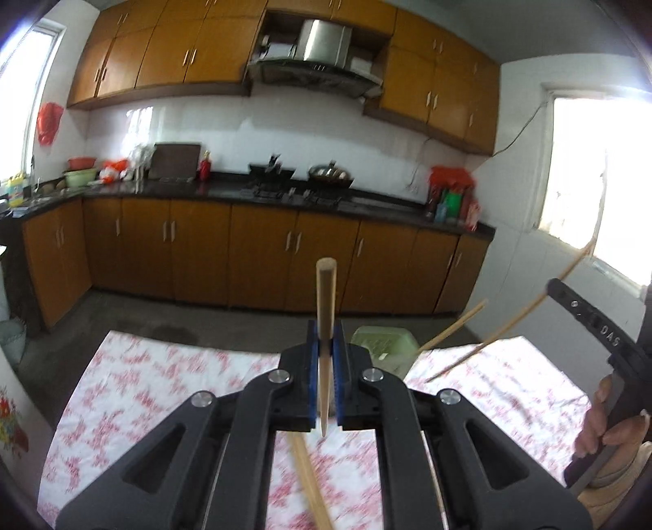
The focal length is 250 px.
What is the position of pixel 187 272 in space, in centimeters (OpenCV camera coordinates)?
(-84.3, 3.8, 137.7)

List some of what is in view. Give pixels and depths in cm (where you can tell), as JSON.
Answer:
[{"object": "dark counter", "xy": [228, 192], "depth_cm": 136.7}, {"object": "pale green ribbed holder", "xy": [381, 345], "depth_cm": 35.5}, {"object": "pink floral cloth", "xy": [163, 387], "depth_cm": 31.8}, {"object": "wooden chopstick", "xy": [326, 294]}]

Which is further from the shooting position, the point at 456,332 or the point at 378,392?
the point at 456,332

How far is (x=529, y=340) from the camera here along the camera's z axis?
1.279 meters

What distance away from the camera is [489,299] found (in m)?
1.684

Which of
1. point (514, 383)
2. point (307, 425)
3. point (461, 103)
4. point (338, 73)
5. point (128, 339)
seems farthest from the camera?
point (461, 103)

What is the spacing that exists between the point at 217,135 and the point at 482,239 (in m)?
2.186

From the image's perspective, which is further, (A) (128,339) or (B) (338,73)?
(B) (338,73)

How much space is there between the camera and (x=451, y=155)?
6.399 feet

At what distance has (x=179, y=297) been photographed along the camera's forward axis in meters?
1.430

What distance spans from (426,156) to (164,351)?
2245 mm

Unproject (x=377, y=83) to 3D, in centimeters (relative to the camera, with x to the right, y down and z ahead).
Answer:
(33.0, -114.7, 124.1)

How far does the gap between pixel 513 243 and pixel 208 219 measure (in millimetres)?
2082

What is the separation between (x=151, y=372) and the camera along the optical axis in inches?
13.19

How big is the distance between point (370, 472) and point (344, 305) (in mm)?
1415

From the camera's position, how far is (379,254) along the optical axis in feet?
5.153

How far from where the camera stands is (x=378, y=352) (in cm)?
35.3

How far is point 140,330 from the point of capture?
3.811ft
